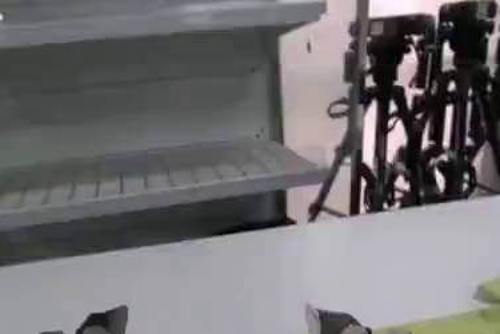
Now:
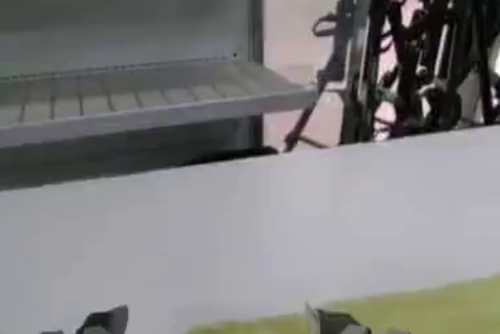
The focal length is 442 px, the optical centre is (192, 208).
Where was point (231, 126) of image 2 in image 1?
[257, 199]
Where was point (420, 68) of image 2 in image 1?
[427, 143]
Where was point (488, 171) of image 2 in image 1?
[448, 238]
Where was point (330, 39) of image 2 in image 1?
[344, 119]
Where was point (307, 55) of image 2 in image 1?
[322, 135]
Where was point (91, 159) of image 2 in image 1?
[130, 230]
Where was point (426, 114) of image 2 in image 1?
[439, 183]
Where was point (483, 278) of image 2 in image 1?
[415, 321]
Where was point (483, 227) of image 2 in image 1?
[428, 284]
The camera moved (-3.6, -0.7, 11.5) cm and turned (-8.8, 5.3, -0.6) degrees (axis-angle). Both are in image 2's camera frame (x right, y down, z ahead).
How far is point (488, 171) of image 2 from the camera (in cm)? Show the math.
In image 1: (448, 238)
Lens distortion: small
Without the rotation = (448, 238) rotated by (8.8, -5.3, 0.6) degrees = (396, 172)
Shift in x = 396 - 488 = -92 px
Pixels from centre = 396 - 192 = 204 px
Depth = (focal length * move right - pixels from centre * move ahead) / shift = (442 * (-3.6) - 204 * 11.5) / (-92) = (-1591.2 - 2346) / (-92) = -3937.2 / (-92) = 42.8 cm
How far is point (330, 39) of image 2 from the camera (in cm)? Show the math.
In image 1: (344, 119)
Lens distortion: small
Without the rotation = (344, 119) rotated by (8.8, -5.3, 0.6) degrees = (306, 50)
Shift in x = 306 - 330 = -24 px
Pixels from centre = 306 - 192 = 114 px
Depth = (focal length * move right - pixels from centre * move ahead) / shift = (442 * (-3.6) - 114 * 11.5) / (-24) = (-1591.2 - 1311) / (-24) = -2902.2 / (-24) = 120.9 cm
